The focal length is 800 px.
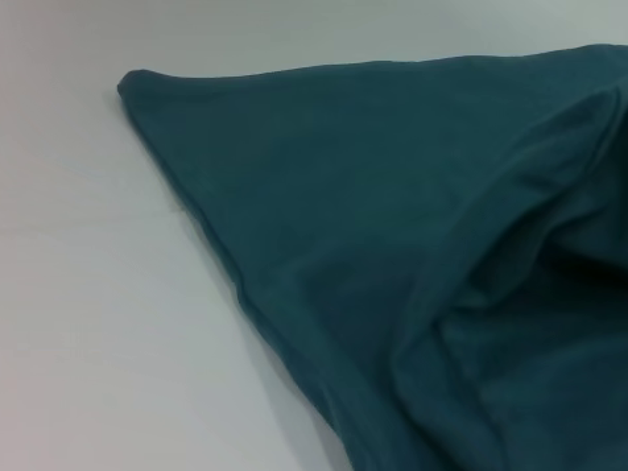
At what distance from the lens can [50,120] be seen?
0.457 meters

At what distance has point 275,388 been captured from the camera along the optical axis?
281 mm

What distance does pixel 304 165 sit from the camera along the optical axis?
42.1 cm

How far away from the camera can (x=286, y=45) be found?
594 mm

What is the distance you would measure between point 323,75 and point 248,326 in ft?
0.895

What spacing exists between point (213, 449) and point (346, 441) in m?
0.042

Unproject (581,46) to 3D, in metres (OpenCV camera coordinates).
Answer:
(0.212, -0.150, 0.631)

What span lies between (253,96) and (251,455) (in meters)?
0.293

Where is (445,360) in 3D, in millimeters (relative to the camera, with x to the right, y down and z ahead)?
(47, 45, 288)

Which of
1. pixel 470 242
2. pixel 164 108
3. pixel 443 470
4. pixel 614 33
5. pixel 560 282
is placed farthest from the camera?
pixel 614 33

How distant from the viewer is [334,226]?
36.9 centimetres

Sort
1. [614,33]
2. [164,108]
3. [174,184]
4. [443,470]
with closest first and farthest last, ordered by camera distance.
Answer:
[443,470] < [174,184] < [164,108] < [614,33]

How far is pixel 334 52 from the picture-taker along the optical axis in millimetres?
588

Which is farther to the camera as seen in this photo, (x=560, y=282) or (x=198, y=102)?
(x=198, y=102)

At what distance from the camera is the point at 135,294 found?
321 mm

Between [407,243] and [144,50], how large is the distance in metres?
0.291

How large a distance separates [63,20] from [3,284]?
34.8cm

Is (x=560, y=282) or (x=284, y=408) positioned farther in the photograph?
(x=560, y=282)

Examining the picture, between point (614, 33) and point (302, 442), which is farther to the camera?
point (614, 33)

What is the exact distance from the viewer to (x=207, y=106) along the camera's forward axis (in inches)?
18.93

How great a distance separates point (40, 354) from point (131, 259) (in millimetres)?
65

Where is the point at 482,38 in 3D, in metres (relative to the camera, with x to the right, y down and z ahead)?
(0.134, -0.157, 0.635)

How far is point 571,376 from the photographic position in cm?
28.6
